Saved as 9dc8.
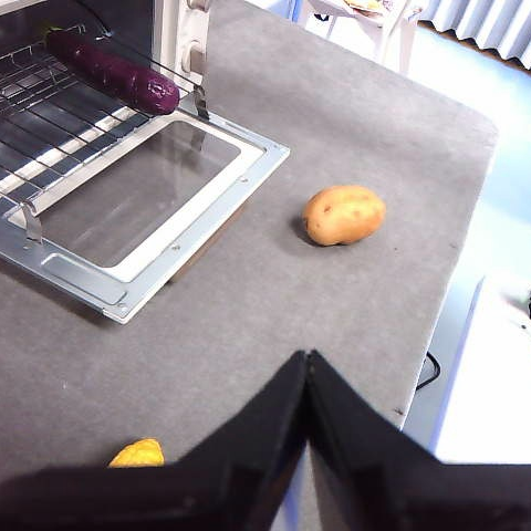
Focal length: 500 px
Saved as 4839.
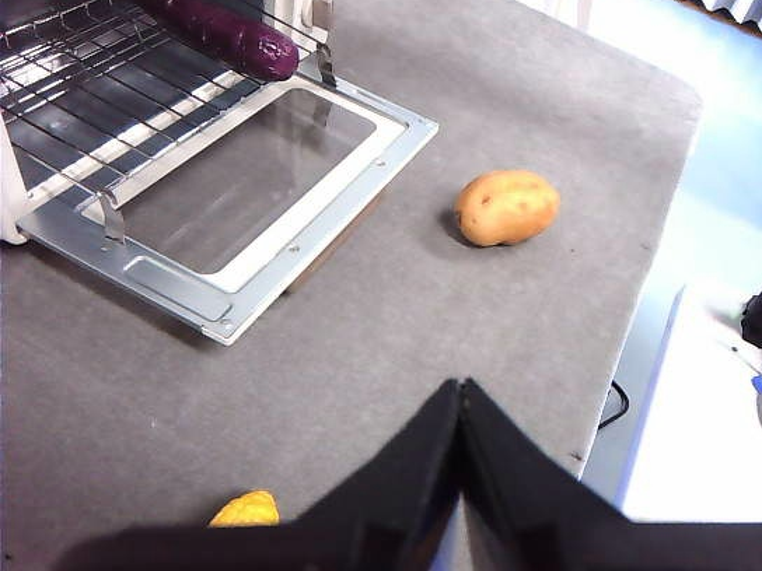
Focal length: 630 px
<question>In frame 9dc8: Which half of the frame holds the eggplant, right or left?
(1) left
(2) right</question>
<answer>1</answer>
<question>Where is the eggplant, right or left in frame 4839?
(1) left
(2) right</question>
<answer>1</answer>
